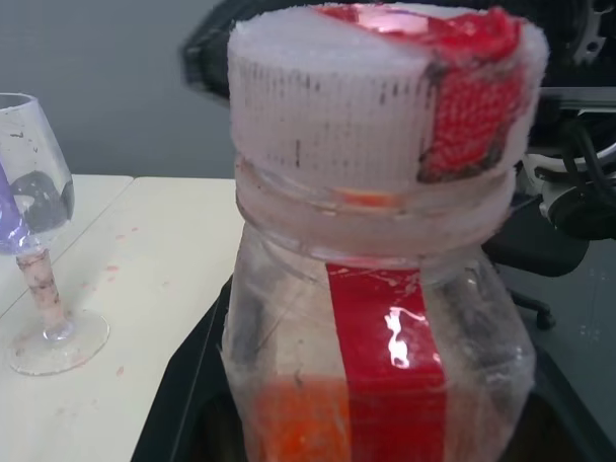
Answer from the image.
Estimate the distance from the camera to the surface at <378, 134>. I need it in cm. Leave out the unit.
6.5
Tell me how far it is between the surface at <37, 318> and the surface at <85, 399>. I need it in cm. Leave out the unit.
10.7
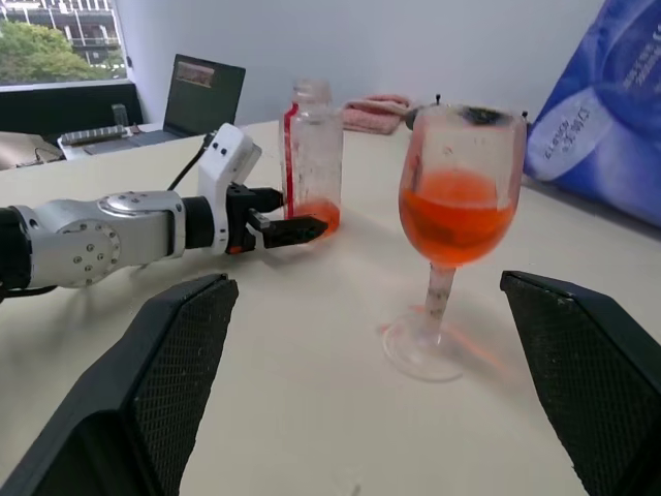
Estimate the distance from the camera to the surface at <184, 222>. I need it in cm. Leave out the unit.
34.2
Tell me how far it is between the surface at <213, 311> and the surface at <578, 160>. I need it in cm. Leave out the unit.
54.1
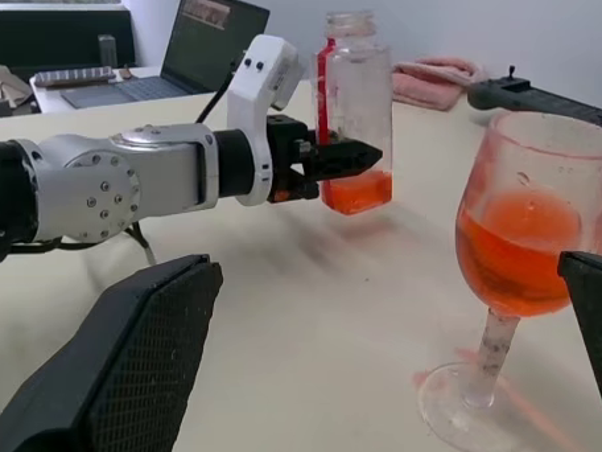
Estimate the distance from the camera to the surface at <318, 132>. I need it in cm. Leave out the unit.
41.2
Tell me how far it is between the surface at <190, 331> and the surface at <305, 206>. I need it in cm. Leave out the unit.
40.6
